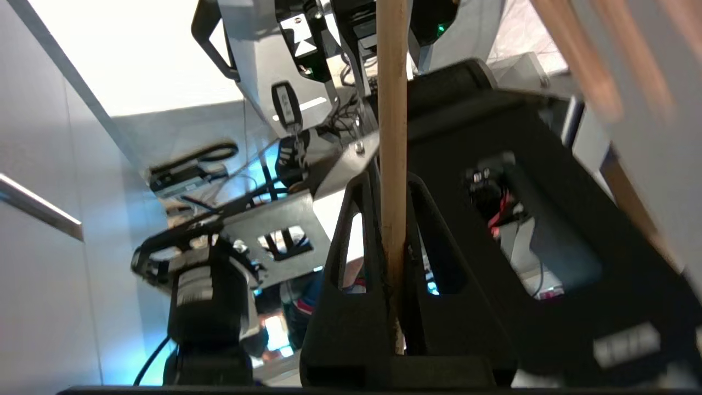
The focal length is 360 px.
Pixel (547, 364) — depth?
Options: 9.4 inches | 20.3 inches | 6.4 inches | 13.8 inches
9.4 inches
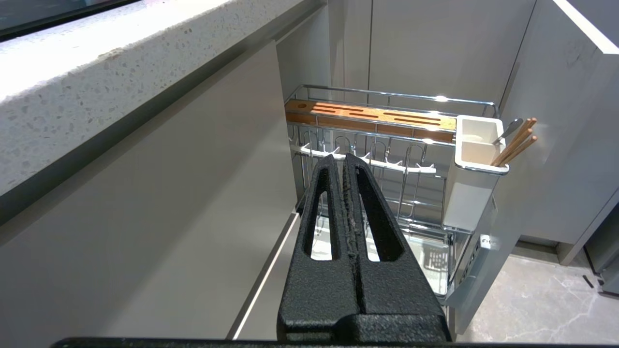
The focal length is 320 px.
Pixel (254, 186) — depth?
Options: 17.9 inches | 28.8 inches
17.9 inches
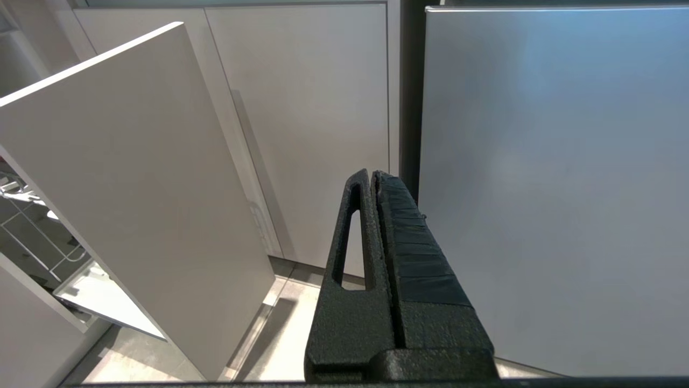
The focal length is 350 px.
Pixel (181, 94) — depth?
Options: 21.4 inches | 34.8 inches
21.4 inches
